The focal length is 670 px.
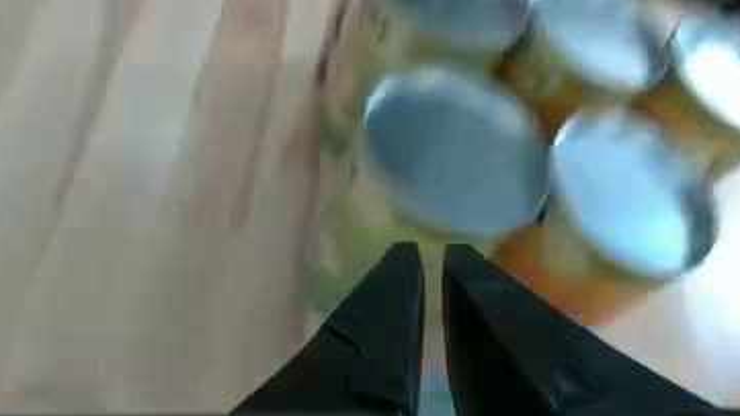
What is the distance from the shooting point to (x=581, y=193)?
0.215m

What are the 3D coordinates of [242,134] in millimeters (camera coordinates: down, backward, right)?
(-39, -353, -67)

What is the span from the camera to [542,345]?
71 mm

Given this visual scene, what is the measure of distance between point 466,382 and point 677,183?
0.174 m

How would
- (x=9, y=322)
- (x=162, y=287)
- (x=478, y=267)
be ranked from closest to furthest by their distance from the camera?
(x=478, y=267) → (x=9, y=322) → (x=162, y=287)

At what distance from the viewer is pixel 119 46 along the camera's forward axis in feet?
1.165

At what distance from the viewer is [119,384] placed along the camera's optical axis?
0.911ft

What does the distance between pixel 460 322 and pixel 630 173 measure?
160 millimetres

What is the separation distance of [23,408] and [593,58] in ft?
0.840

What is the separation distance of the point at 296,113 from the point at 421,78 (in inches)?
6.44

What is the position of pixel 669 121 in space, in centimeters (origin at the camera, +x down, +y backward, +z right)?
(-3.7, -28.1, 12.8)

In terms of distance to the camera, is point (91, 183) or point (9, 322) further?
point (91, 183)

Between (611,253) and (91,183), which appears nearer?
(611,253)

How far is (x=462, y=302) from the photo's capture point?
0.284 feet

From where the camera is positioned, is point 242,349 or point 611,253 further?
point 242,349

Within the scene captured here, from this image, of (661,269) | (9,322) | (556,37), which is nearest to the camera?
(661,269)

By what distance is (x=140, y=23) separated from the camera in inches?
14.44

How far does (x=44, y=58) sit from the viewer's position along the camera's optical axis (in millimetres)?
338

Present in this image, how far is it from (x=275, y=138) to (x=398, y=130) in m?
0.164

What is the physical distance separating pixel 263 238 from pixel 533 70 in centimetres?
15.2

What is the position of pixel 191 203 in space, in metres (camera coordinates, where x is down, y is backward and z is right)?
(-0.002, -0.325, -0.086)

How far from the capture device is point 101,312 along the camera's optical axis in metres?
0.289

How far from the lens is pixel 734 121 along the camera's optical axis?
0.869ft
